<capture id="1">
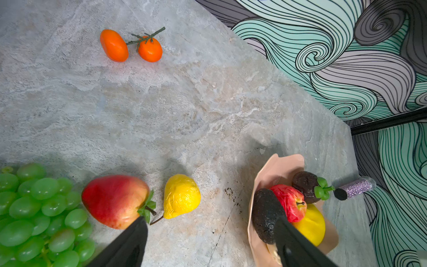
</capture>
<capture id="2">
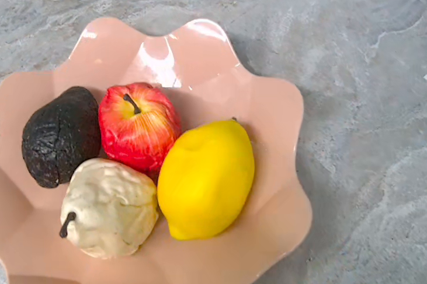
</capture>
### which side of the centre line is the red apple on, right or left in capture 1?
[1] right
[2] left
1

